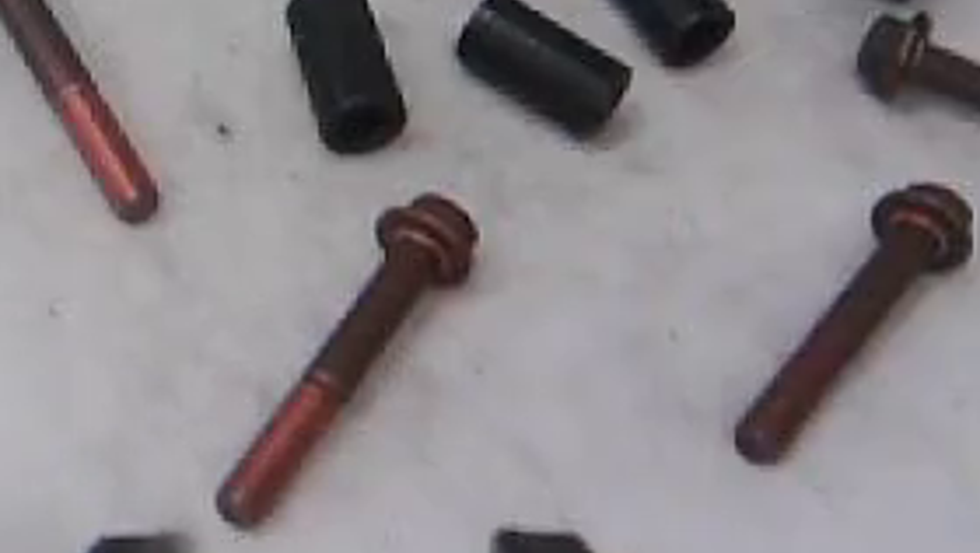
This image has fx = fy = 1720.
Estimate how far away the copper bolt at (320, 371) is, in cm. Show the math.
Physical size ≈ 6.8 cm
Edge pixels: (218, 496), (456, 206)
Size in the image = √((456 - 218)² + (496 - 206)²) = 375 px
Depth = focal length · physical size / size in the image = 1720 · 6.8 / 375 = 31.2 cm
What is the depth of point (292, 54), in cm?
34.7
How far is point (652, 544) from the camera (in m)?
0.291
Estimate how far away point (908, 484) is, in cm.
30.6
